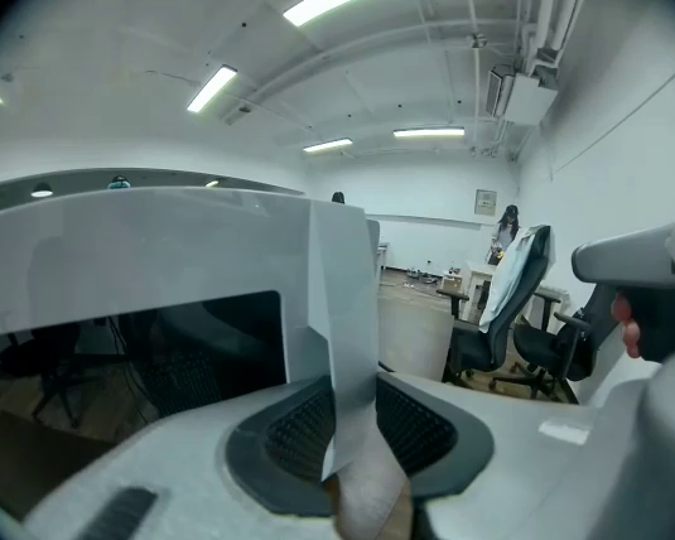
Point (458,259) lies at roughly 402 centimeters from the camera.
The direct distance between point (350,116) and point (464,232) works out to 362 centimeters.
The camera depth at point (466,317) is 169 centimeters.
The z-distance from the camera to point (348,157) is 492 centimeters.
The actual distance between point (458,259) and point (466,317) is close to 288 centimeters.
The camera depth at point (350,116) is 353 centimeters.
